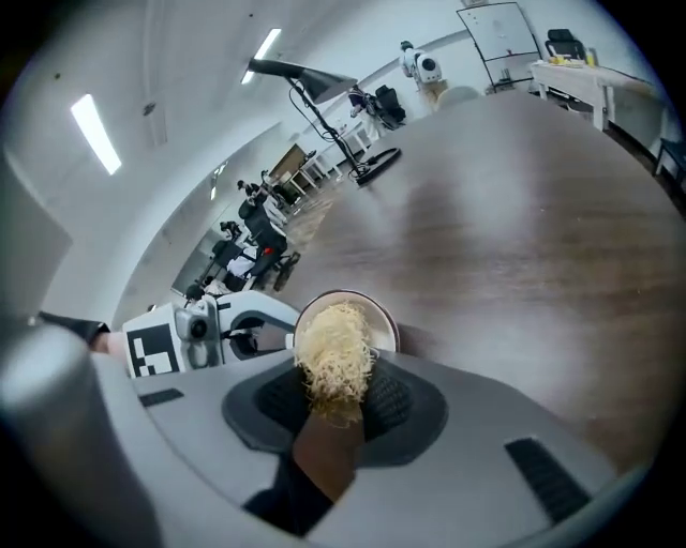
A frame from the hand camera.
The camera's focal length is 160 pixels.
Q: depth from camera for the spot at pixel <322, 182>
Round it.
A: around 15 ft
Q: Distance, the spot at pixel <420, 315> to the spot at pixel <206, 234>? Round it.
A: around 18 ft
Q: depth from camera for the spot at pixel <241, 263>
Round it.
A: around 7 ft
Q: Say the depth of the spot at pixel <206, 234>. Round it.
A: around 13 ft
